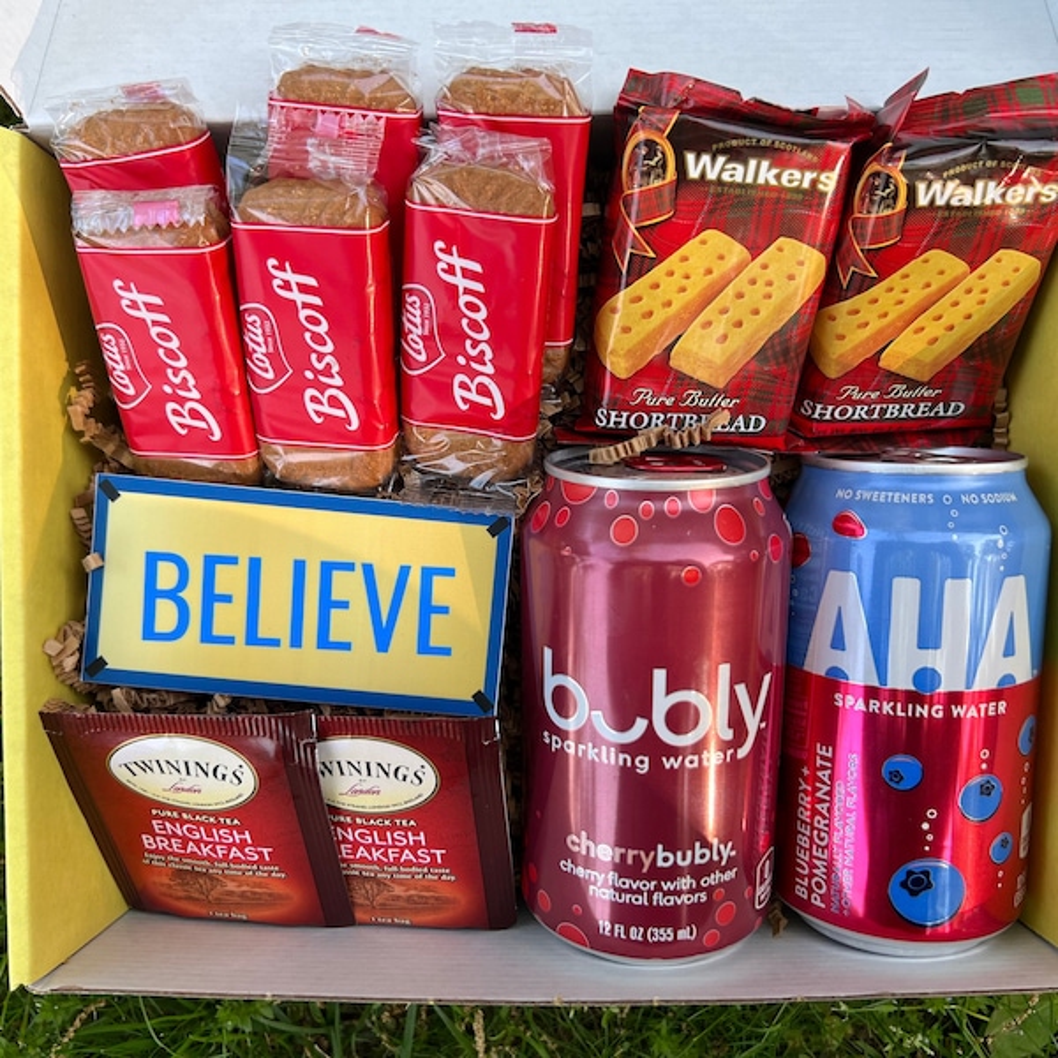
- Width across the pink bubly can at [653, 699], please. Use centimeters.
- 6.2 cm.
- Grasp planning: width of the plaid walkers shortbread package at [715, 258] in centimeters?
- 5.6 cm.
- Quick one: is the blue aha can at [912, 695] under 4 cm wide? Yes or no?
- No.
